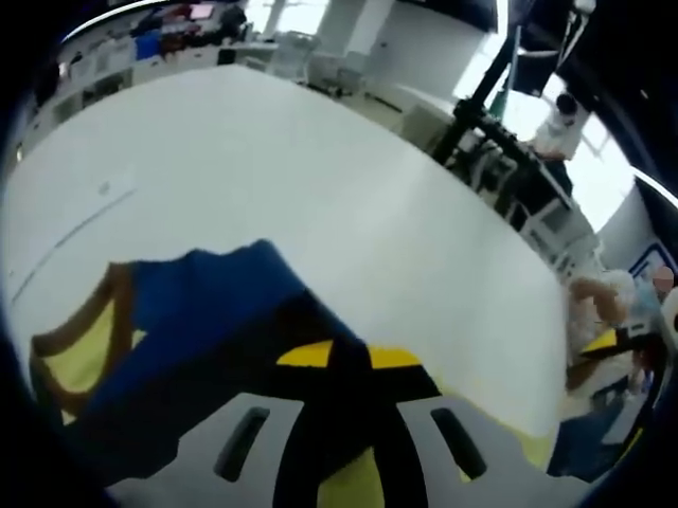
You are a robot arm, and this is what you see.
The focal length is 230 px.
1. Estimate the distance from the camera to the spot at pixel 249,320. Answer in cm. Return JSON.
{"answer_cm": 11.6}
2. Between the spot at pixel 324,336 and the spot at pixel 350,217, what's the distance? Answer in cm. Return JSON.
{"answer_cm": 12.0}
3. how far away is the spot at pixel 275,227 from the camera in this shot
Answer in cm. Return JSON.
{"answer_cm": 17.5}
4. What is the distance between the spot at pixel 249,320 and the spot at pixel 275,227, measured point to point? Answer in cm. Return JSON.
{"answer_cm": 8.3}
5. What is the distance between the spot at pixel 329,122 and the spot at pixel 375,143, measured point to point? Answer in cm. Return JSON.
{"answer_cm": 9.0}
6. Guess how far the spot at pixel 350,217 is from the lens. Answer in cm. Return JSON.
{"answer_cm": 21.2}
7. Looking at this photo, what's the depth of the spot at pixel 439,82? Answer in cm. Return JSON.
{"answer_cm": 295.4}
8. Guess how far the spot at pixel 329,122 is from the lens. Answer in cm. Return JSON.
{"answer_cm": 35.3}
